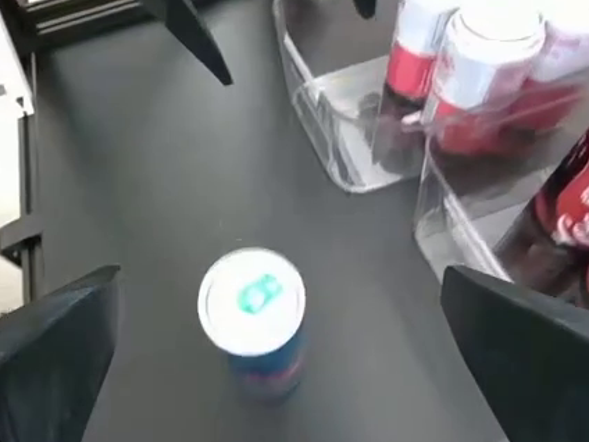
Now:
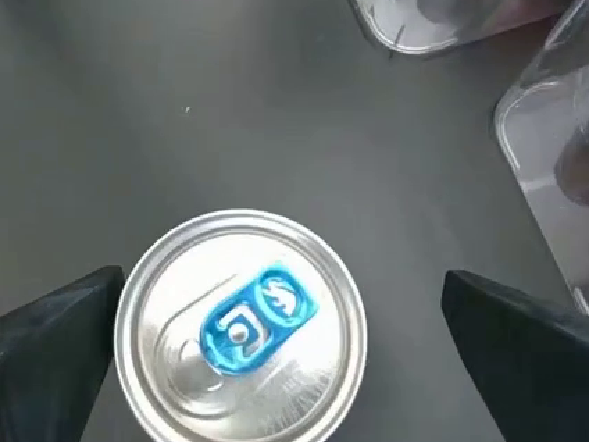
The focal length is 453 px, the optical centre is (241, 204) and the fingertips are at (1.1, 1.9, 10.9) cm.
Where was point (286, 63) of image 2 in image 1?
[284, 199]
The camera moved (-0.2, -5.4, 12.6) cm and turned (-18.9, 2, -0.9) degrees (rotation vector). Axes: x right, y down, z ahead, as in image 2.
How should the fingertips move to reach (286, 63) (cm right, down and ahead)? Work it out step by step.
Match in image 1: (284, 199)
Lens distortion: small, but the parallax is too slight for a reliable depth
Depth by eye ≈ 25.2 cm
Right of the camera = (x - centre x) × depth / focal length = (286 - 241) × 25.2 / 453 = 2.5 cm
Down from the camera = (y - centre y) × depth / focal length = (63 - 204) × 25.2 / 453 = -7.8 cm
Offset = (right, down, depth) - fingertips = (2.5, -7.8, 25.2) - (1.1, 1.9, 10.9) = (1.4, -9.7, 14.3) cm
Between the fingers? no
